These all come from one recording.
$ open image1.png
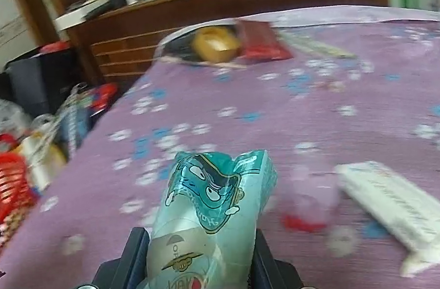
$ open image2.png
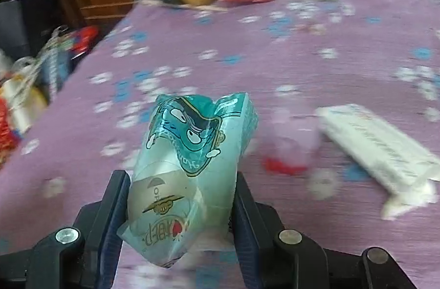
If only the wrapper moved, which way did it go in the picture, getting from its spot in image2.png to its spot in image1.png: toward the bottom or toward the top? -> toward the bottom
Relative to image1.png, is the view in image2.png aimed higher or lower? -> lower
